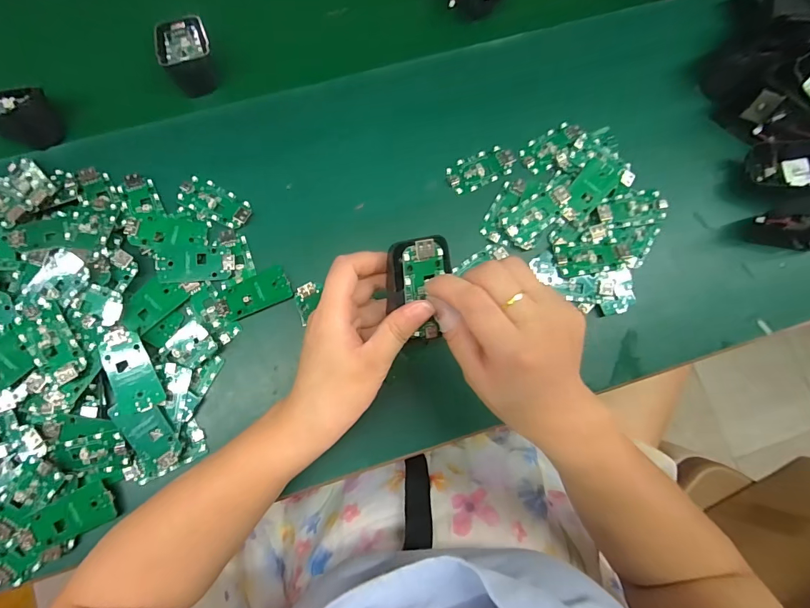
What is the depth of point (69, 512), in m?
0.297
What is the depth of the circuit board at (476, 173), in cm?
36.8
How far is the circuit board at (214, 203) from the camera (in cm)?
35.1
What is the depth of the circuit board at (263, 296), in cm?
33.9
